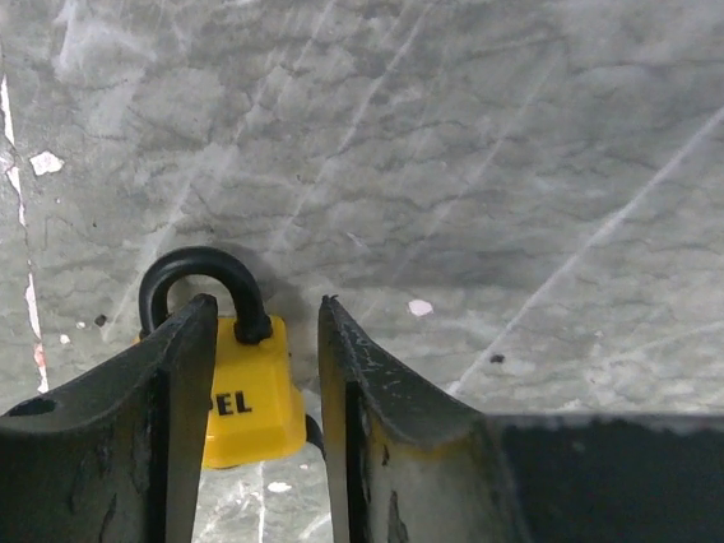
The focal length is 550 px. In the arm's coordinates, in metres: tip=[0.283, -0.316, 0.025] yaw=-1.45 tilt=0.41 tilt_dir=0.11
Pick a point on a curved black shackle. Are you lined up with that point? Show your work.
Curved black shackle: pixel (198, 259)
Where the gripper would land: (267, 292)
Error right in the image ≈ -0.019 m
Error up in the image ≈ 0.009 m
Image right, in the arm's axes = (cos(yaw), sin(yaw)) = (cos(-1.45), sin(-1.45)) = (0.121, -0.993)
Image up, in the arm's axes = (-sin(yaw), cos(yaw)) = (0.993, 0.121)
Move = error right × image right + error up × image up = -0.019 × (0.121, -0.993) + 0.009 × (0.993, 0.121) = (0.007, 0.020) m
New position = tip + move = (0.283, -0.316) + (0.007, 0.020) = (0.290, -0.296) m
Distance to move = √(0.007² + 0.020²) = 0.021 m
Lined up (within 0.02 m)? 0.021 ≥ 0.02, so no
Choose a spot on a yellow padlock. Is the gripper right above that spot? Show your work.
Yellow padlock: pixel (255, 408)
Where the gripper would land: (267, 292)
Error right in the image ≈ -0.003 m
Error up in the image ≈ -0.027 m
Image right, in the arm's axes = (cos(yaw), sin(yaw)) = (cos(-1.45), sin(-1.45)) = (0.121, -0.993)
Image up, in the arm's axes = (-sin(yaw), cos(yaw)) = (0.993, 0.121)
Move = error right × image right + error up × image up = -0.003 × (0.121, -0.993) + (-0.027) × (0.993, 0.121) = (-0.027, 0.000) m
New position = tip + move = (0.283, -0.316) + (-0.027, 0.000) = (0.256, -0.316) m
Distance to move = √((-0.027)² + 0.000²) = 0.027 m
Lined up (within 0.02 m)? 0.027 ≥ 0.02, so no
